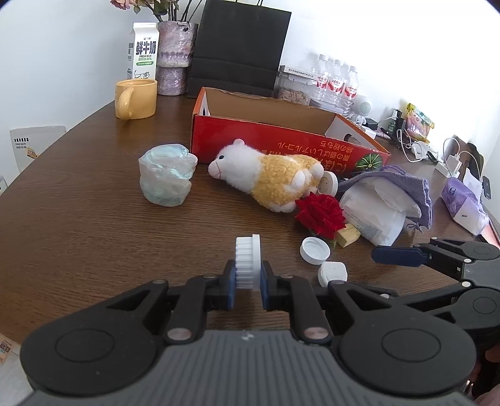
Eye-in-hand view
If objects are stored in an array ordered by image column, with index 0 at the left, which gets the last index: the yellow mug or the white ribbed lid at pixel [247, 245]?
[1] the white ribbed lid
[2] the yellow mug
1
With y growing downward, would a filter keeping objects whose y is smaller than the y of the white ribbed lid keep the yellow mug?
[1] no
[2] yes
2
To describe the white ribbed lid compared to the yellow mug in real life, which word is inaccurate, bigger or smaller?
[1] bigger
[2] smaller
1
With equal real widths, which would appear wider in the image: the yellow mug or the white ribbed lid?
[1] the yellow mug
[2] the white ribbed lid
2
Rotating the image by a full turn, which half holds the yellow mug, left or right?
[1] left
[2] right
1
If a sensor reports each object's distance from the lens in meters, which reading would be lower, the white ribbed lid or the yellow mug?
[1] the yellow mug
[2] the white ribbed lid
2
